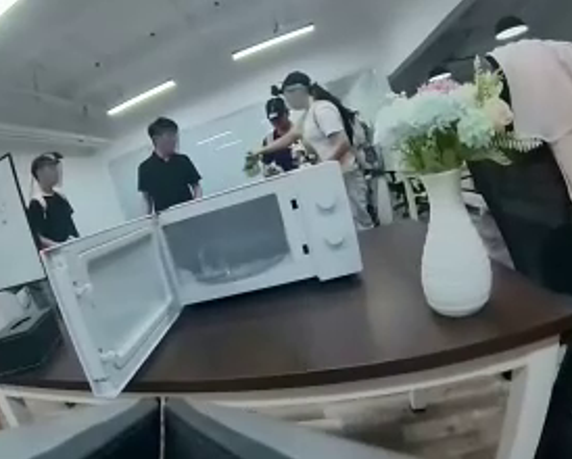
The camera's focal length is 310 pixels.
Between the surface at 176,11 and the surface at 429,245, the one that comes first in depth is the surface at 429,245.
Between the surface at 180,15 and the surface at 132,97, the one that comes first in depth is the surface at 180,15.
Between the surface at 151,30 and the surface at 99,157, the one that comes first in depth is the surface at 151,30.
